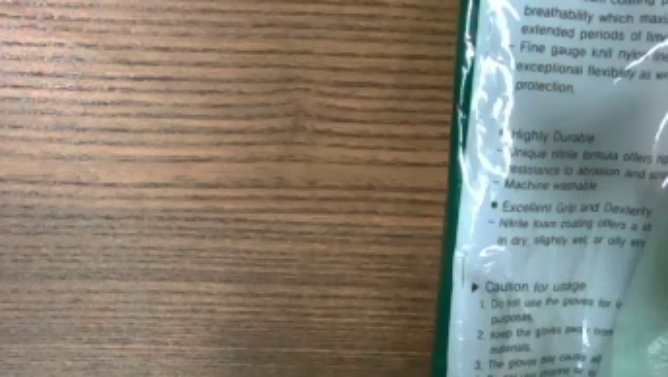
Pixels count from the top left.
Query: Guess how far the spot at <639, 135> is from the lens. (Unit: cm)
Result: About 13 centimetres.
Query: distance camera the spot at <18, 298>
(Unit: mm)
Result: About 151 millimetres.
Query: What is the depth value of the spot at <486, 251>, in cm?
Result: About 13 centimetres.
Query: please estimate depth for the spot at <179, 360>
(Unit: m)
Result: About 0.15 metres.
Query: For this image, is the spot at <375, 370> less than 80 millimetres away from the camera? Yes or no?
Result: No.
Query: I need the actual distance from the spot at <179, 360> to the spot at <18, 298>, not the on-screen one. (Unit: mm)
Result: About 41 millimetres.
